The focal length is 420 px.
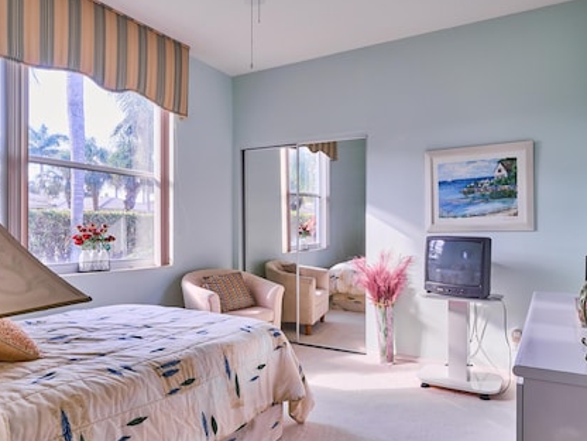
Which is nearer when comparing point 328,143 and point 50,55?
point 50,55

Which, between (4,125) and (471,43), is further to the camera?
(471,43)

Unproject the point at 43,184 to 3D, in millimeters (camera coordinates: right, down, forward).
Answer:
(-1763, -252, 3119)

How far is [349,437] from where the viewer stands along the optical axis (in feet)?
7.55

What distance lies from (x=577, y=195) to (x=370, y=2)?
207 centimetres

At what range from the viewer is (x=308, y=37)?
3753 millimetres

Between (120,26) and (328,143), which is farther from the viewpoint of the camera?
(328,143)

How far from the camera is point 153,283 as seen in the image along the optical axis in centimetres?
378

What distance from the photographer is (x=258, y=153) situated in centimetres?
465

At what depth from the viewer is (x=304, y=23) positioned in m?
3.49

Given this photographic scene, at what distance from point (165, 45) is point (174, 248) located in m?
1.79

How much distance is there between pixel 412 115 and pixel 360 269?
143cm

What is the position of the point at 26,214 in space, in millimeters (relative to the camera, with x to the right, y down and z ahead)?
(-1743, -39, 2890)

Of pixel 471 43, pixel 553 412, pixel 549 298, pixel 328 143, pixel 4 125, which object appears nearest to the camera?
pixel 553 412

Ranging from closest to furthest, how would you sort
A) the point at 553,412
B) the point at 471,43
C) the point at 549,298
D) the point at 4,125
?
the point at 553,412 < the point at 549,298 < the point at 4,125 < the point at 471,43

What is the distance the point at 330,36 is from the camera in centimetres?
372

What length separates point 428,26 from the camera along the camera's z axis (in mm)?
3480

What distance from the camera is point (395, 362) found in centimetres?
355

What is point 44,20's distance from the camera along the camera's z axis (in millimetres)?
2917

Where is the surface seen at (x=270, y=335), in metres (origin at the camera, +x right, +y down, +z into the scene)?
(-0.12, 0.62, 2.28)

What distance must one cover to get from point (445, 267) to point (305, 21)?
88.2 inches

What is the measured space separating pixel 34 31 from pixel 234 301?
8.20ft

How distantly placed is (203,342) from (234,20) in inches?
103
